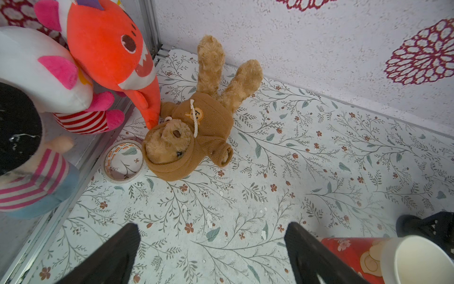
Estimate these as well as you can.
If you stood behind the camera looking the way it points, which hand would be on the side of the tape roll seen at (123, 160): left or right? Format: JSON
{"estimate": "left"}
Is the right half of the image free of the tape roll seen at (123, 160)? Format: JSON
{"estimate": "yes"}
